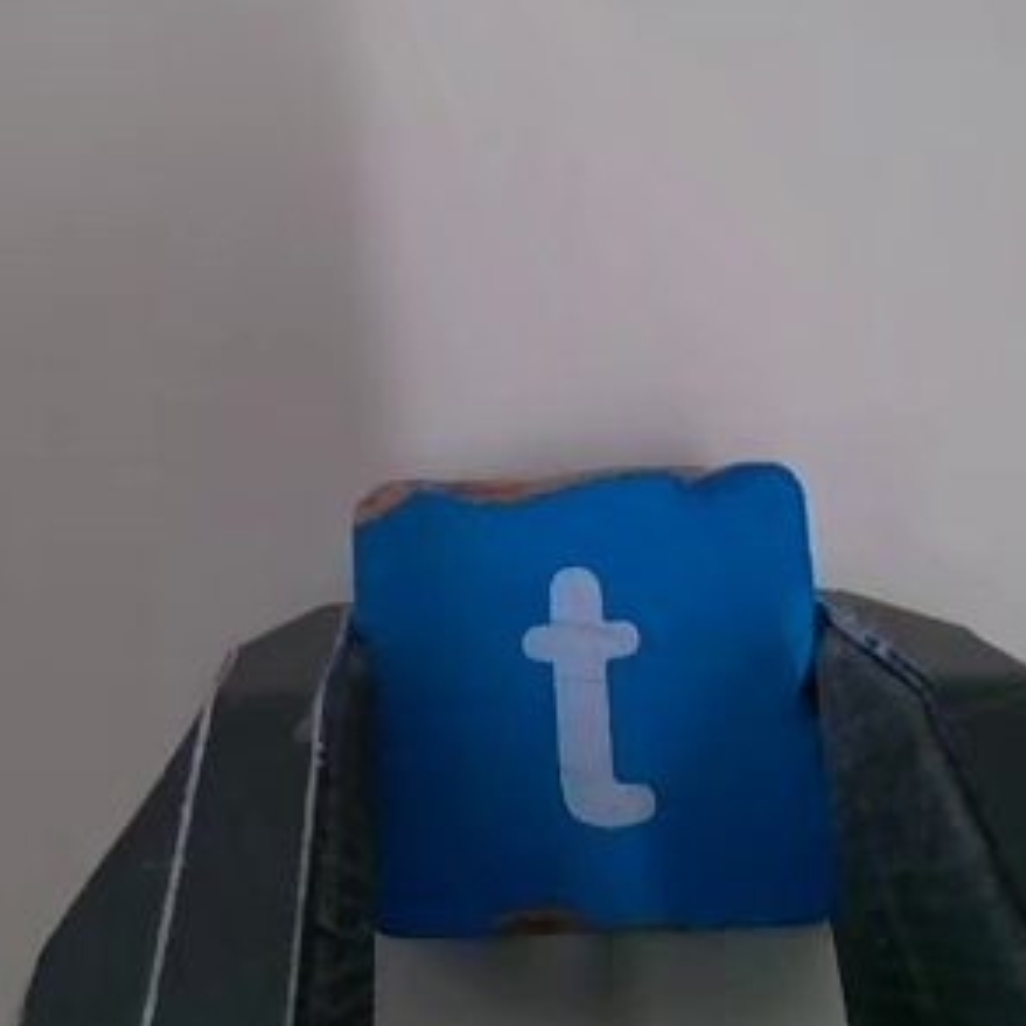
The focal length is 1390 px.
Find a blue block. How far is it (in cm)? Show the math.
Pixel: (586, 649)
Endpoints: (576, 482), (605, 926)
Span in pixels = sqrt((605 - 576)^2 + (926 - 482)^2) = 445 px
Actual span: about 3.1 cm
Depth = focal length * actual span / span in pixels = 1390 * 3.1 / 445 = 9.7 cm
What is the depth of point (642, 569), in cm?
9.8
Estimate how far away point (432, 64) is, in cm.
12.5
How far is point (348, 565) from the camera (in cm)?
11.0
